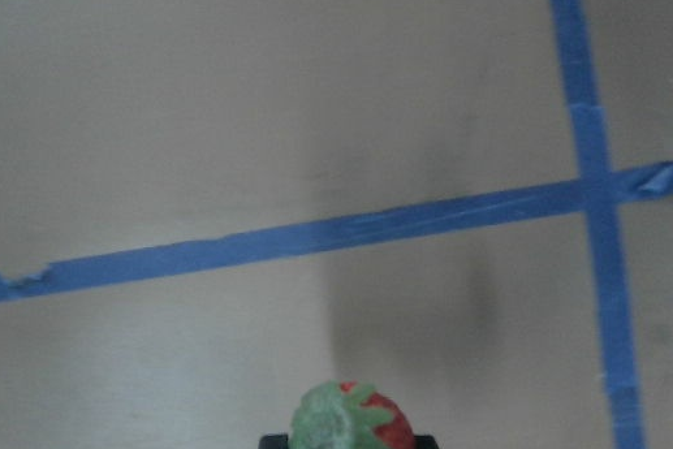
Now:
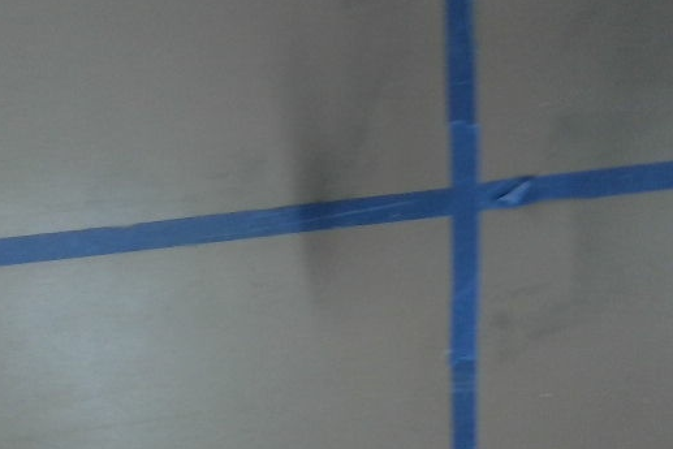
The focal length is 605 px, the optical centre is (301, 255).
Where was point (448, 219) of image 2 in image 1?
[581, 215]
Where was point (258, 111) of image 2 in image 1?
[360, 105]
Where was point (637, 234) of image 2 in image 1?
out of view
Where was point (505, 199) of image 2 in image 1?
[646, 189]
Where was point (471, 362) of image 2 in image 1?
[633, 389]
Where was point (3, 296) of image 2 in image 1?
[82, 323]
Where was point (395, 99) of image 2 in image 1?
[508, 84]
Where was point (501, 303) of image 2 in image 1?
[655, 314]
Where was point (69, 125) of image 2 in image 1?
[162, 132]
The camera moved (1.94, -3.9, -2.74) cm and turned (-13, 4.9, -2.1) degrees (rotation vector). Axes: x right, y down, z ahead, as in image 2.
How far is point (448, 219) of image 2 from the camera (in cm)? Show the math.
Same point in image 1: (581, 215)
Lens distortion: small
Corrected for the turn = (581, 215) rotated by (13, -4.9, 2.1) degrees = (534, 86)
Disparity in y = 86 - 219 = -133 px
Pixels from centre = 86 - 255 = -169 px
Depth = (focal length · move down - pixels from centre · move ahead) / disparity = (605 · (-3.9) - (-169) · (-2.74)) / (-133) = (-2359.5 - 463.06) / (-133) = -2822.56 / (-133) = 21.2 cm
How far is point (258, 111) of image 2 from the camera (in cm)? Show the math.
Same point in image 1: (360, 105)
Lens distortion: small
Corrected for the turn = (360, 105) rotated by (13, -4.9, 2.1) degrees = (319, -49)
Disparity in y = -49 - 111 = -160 px
Pixels from centre = -49 - 255 = -304 px
Depth = (focal length · move down - pixels from centre · move ahead) / disparity = (605 · (-3.9) - (-304) · (-2.74)) / (-160) = (-2359.5 - 832.96) / (-160) = -3192.46 / (-160) = 20.0 cm
